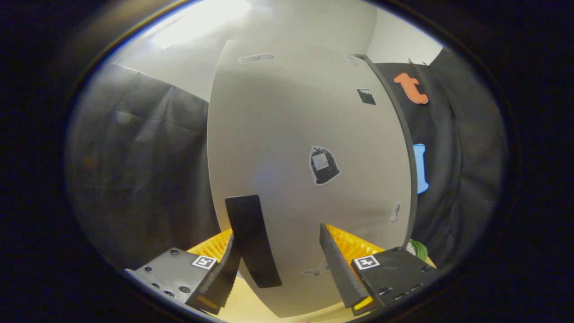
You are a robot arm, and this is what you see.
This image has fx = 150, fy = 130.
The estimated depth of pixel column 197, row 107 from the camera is 728 mm.
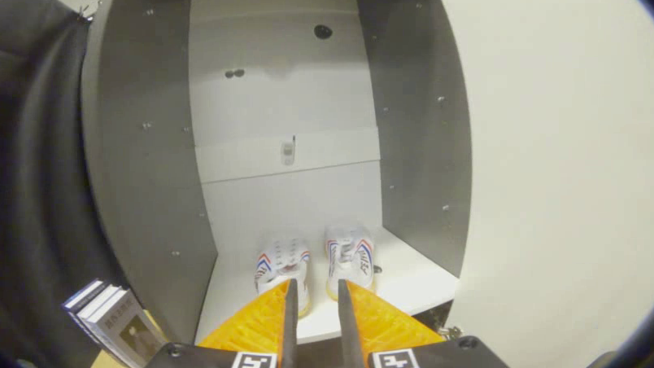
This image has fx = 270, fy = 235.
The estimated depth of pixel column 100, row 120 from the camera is 133 mm.
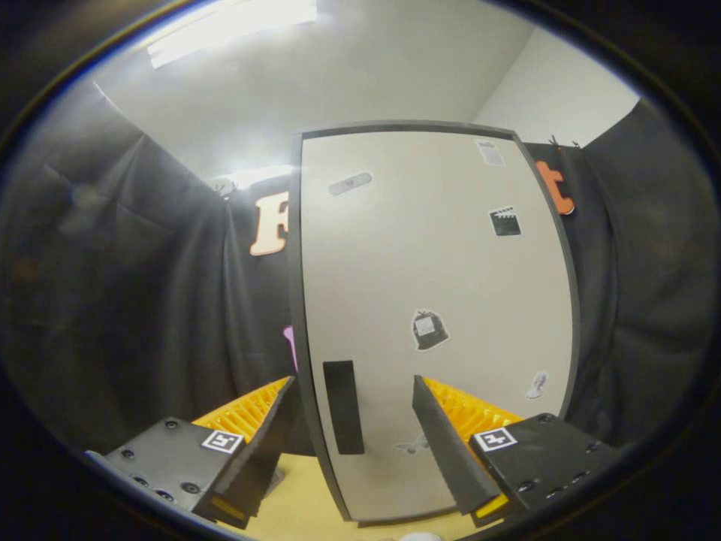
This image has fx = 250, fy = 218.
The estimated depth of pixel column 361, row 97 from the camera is 1185 mm.
